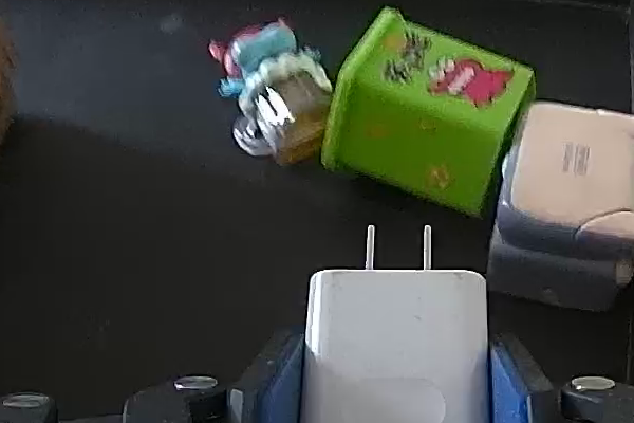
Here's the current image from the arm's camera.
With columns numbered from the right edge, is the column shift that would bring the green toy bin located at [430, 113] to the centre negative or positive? Positive
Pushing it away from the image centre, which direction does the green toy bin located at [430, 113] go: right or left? Right
